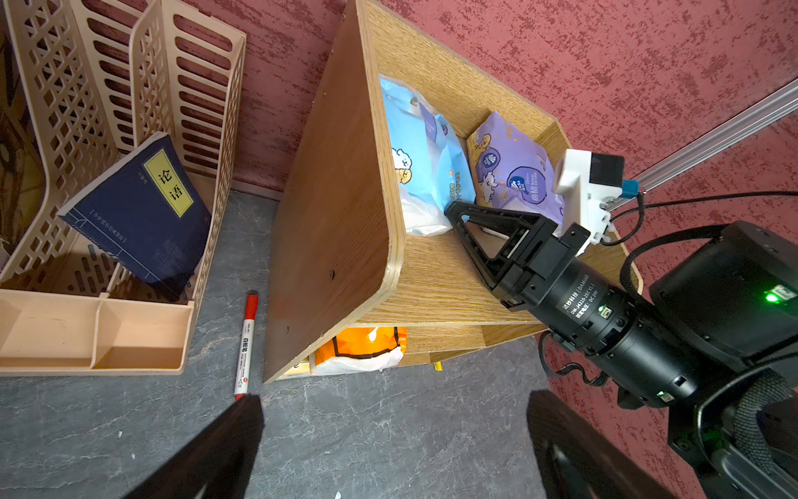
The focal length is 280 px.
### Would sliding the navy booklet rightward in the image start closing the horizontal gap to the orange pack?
yes

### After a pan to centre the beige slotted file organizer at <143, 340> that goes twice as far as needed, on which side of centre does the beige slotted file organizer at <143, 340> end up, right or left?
right

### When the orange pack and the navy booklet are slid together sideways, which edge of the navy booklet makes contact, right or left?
right

